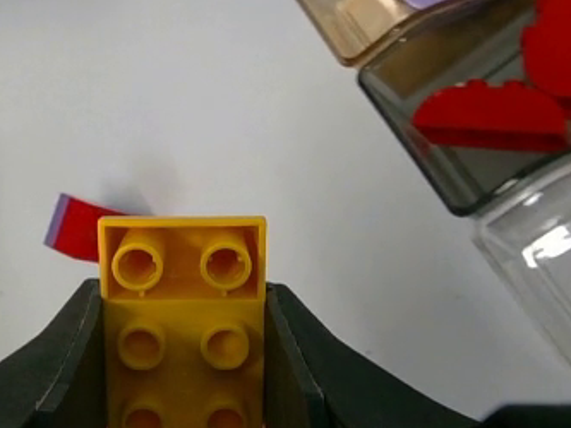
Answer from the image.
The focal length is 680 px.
### What is the distance between the camera and the long yellow lego near (184, 363)?
12.9 cm

### If you stretched a string from the long yellow lego near (184, 363) straight to point (115, 55), how long would it be?
36.9 cm

### In this image, which is closer: point (115, 55) or point (139, 285)?
Point (139, 285)

### How far into the scene is point (263, 24), counting from the camera?
40.3 cm

